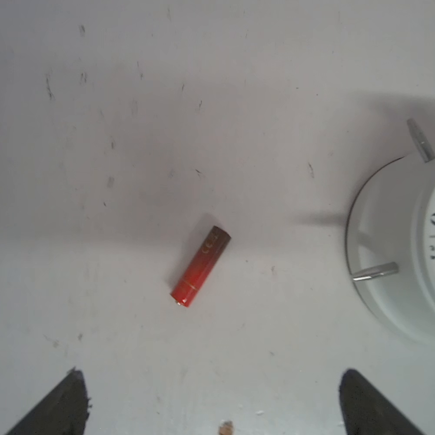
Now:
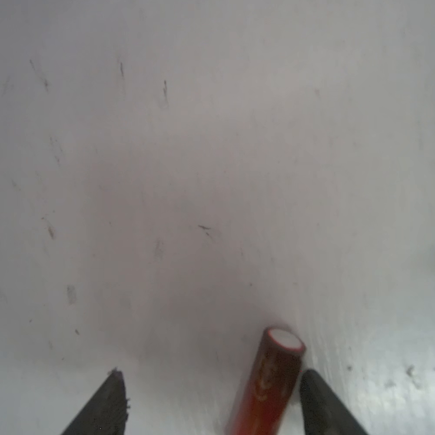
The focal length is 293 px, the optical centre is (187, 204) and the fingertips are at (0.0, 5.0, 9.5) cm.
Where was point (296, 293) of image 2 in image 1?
[232, 215]
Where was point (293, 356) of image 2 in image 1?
[226, 235]
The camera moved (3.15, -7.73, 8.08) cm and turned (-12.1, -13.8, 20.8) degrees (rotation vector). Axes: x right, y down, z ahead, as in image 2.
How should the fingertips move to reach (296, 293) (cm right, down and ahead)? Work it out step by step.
In image 1: (232, 215)
Lens distortion: small
Without the rotation = (232, 215) rotated by (12.1, 13.8, -20.8) degrees = (298, 120)
Shift in y = 120 - 293 = -173 px
Pixels from centre = 120 - 204 = -84 px
Depth = (focal length * move down - pixels from centre * move ahead) / shift = (293 * (-7.73) - (-84) * 8.08) / (-173) = (-2264.89 - (-678.72)) / (-173) = -1586.17 / (-173) = 9.2 cm
Right of the camera ≈ 3.4 cm
Down from the camera ≈ 2.6 cm
From the fingertips = (right, down, depth) - fingertips = (3.4, 2.6, 9.2) - (0.0, 5.0, 9.5) = (3.4, -2.4, -0.3) cm
Between the fingers? no
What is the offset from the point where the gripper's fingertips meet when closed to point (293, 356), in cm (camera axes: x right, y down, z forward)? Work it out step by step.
In image 1: (226, 235)
Lens distortion: small
Without the rotation = (226, 235) rotated by (12.1, 13.8, -20.8) degrees = (299, 143)
Shift in y = 143 - 356 = -213 px
Pixels from centre = 143 - 204 = -61 px
Depth = (focal length * move down - pixels from centre * move ahead) / shift = (293 * (-7.73) - (-61) * 8.08) / (-213) = (-2264.89 - (-492.88)) / (-213) = -1772.01 / (-213) = 8.3 cm
Right of the camera ≈ 3.0 cm
Down from the camera ≈ 4.0 cm
From the fingertips = (right, down, depth) - fingertips = (3.0, 4.0, 8.3) - (0.0, 5.0, 9.5) = (3.0, -1.0, -1.2) cm
Between the fingers? maybe
